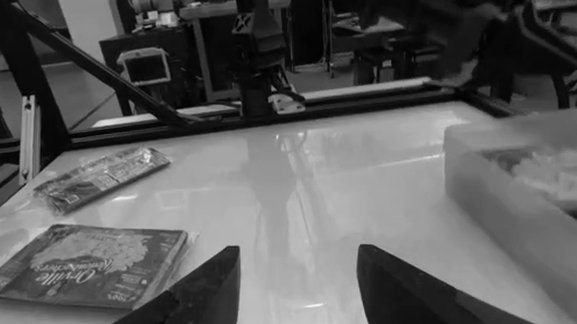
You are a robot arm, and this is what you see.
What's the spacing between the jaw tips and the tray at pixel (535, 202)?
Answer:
8.9 inches
